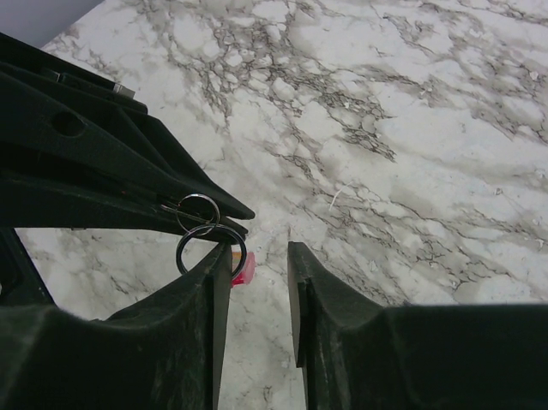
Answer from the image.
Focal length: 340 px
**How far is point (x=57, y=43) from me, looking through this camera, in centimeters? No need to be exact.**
The camera is 55 centimeters from point (x=57, y=43).

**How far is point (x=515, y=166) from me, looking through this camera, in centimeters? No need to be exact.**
The camera is 33 centimeters from point (x=515, y=166).

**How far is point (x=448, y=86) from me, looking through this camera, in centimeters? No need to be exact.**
The camera is 38 centimeters from point (x=448, y=86).

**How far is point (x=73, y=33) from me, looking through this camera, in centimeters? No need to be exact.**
The camera is 55 centimeters from point (x=73, y=33).

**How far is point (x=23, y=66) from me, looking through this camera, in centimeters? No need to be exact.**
The camera is 13 centimeters from point (x=23, y=66).

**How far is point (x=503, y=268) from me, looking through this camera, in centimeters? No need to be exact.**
The camera is 30 centimeters from point (x=503, y=268).

